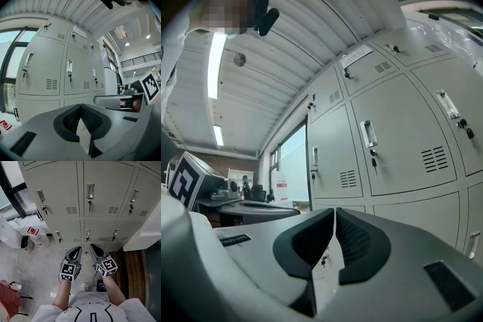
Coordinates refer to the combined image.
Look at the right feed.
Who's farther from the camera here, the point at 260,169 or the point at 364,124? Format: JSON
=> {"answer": "point at 260,169"}
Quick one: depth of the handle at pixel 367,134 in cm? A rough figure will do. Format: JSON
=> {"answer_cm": 31}
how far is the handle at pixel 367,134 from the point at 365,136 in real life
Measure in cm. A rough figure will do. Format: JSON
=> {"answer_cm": 1}
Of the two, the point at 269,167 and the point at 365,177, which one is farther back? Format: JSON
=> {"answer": "point at 269,167"}
